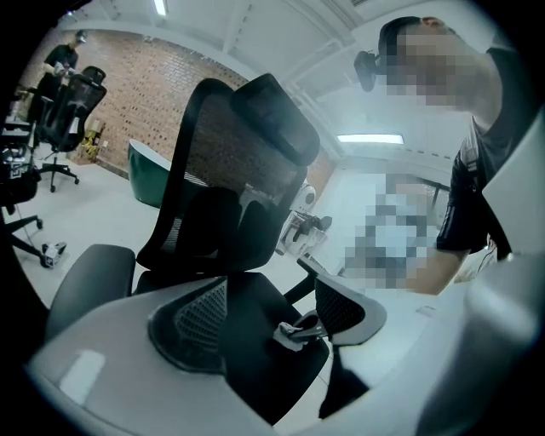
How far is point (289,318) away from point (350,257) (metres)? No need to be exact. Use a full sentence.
From point (289,318) to point (350,257) it is 2.55m.
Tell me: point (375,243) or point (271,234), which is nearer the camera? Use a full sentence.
Point (375,243) and point (271,234) differ in depth, and the closer of them is point (271,234).
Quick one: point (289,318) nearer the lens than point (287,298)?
Yes.
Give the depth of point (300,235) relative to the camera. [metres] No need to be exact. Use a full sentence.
The camera is separated from point (300,235) by 2.57m.
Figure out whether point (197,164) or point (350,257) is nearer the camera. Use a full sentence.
Comparing point (350,257) with point (197,164), the nearer to the camera is point (197,164).
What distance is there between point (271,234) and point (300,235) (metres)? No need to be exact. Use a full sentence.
Taking depth into account, point (271,234) and point (300,235) are 2.15m apart.
